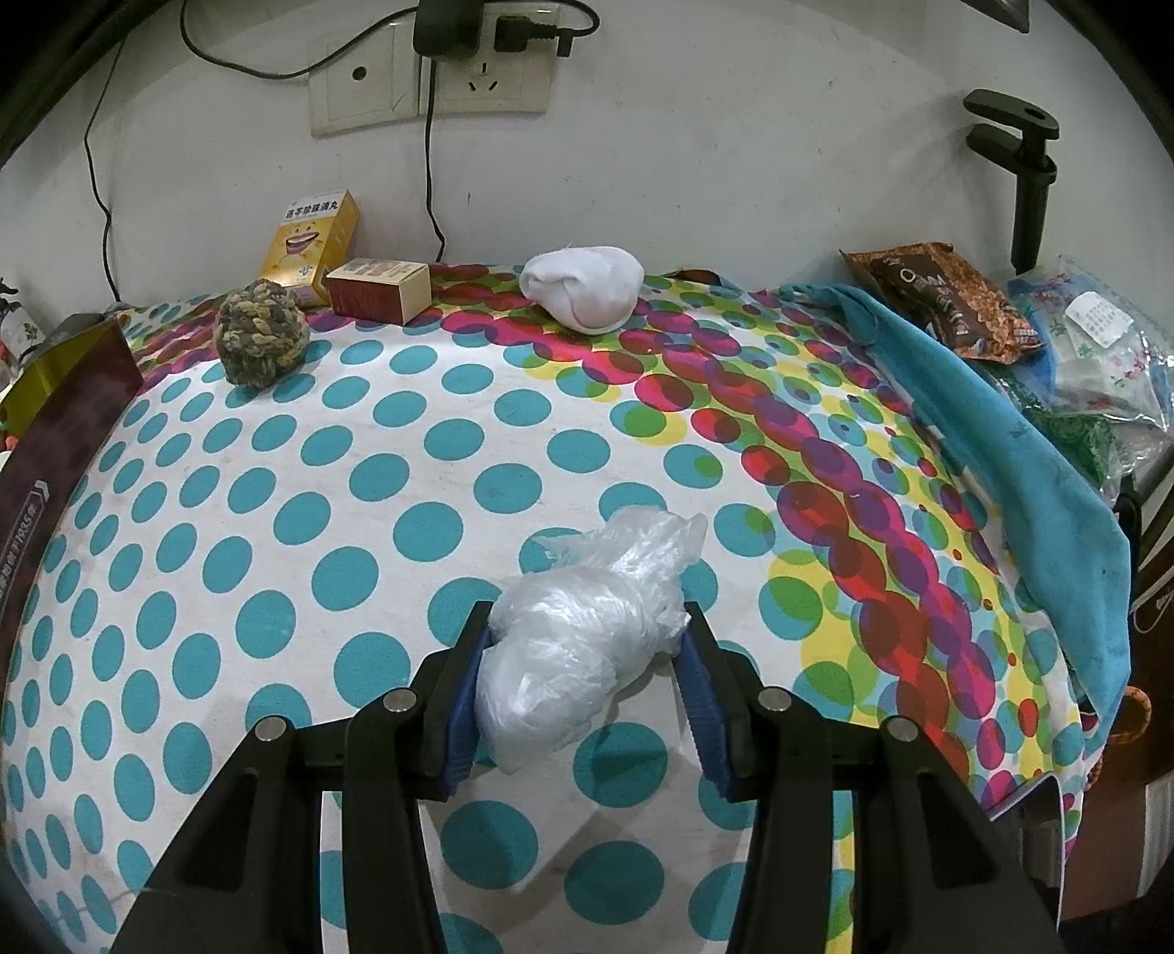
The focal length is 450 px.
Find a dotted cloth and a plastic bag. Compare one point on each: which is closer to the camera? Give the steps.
Dotted cloth: pixel (367, 478), depth ≈ 15.7 cm
Plastic bag: pixel (580, 632), depth ≈ 9.1 cm
Depths: 9.1 < 15.7
Closer: plastic bag
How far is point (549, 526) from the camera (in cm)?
15.1
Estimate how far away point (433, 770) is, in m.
0.06
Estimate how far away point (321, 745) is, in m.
0.06
